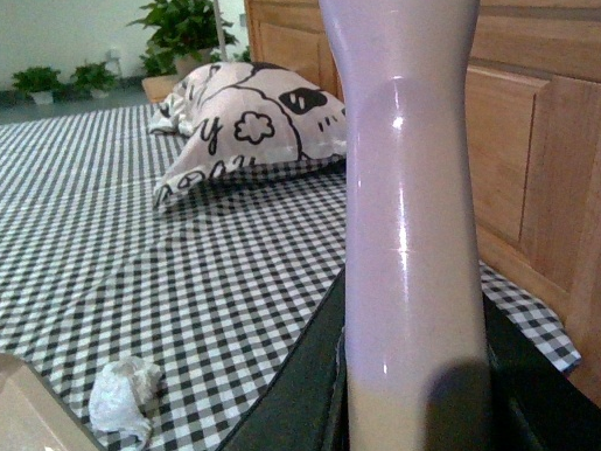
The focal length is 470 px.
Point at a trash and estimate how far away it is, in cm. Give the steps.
Location: (125, 394)
Opposite edges: (117, 432), (134, 357)
Apparent size = √((134 - 117)² + (432 - 357)²) = 77 px
Actual size ≈ 6.4 cm
Depth = focal length × actual size / apparent size = 470 × 6.4 / 77 = 39.1 cm
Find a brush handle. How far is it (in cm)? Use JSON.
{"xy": [400, 127], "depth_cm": 8.4}
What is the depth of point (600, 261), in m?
0.438
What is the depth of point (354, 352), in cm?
7.4
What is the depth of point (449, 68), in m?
0.091
